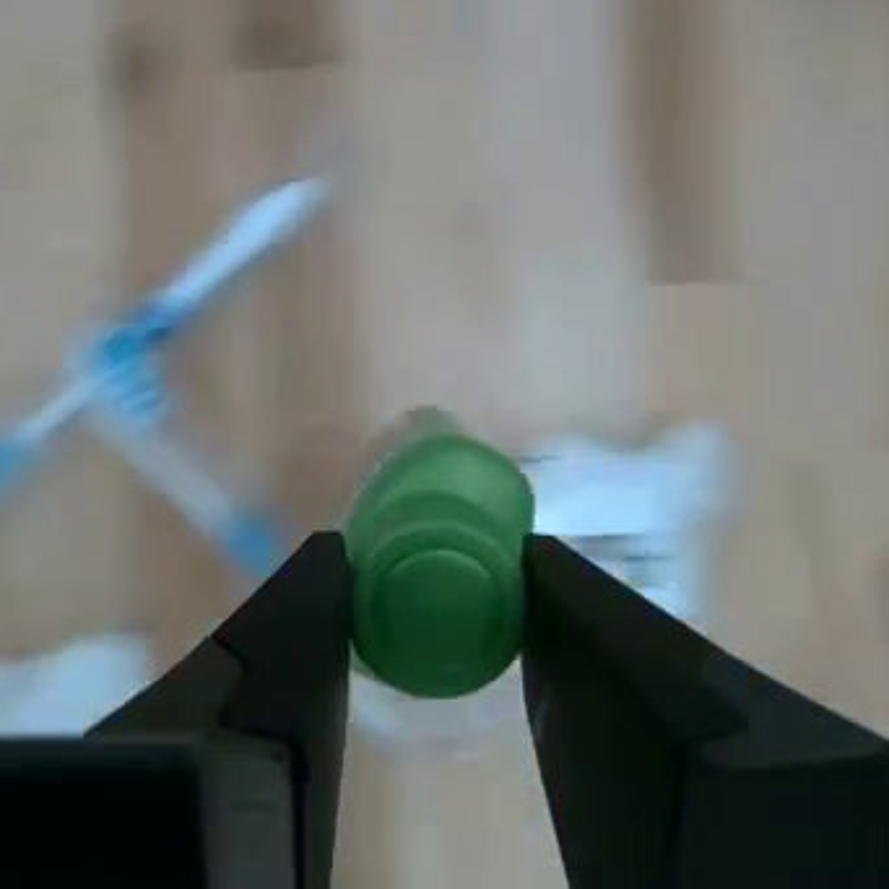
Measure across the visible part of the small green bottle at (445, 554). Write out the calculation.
True size ≈ 2.1 cm
Edges: (345, 545), (521, 562)
Apparent size = √((521 - 345)² + (562 - 545)²) = 177 px
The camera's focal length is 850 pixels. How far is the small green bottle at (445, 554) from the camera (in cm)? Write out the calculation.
Distance = focal length × true size / apparent size = 850 × 2.1 / 177 = 10.1 cm
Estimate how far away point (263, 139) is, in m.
0.29
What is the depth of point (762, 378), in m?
0.28
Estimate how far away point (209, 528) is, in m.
0.28
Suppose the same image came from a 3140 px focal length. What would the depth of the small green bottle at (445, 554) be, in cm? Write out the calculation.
Distance = focal length × true size / apparent size = 3140 × 2.1 / 177 = 37.3 cm
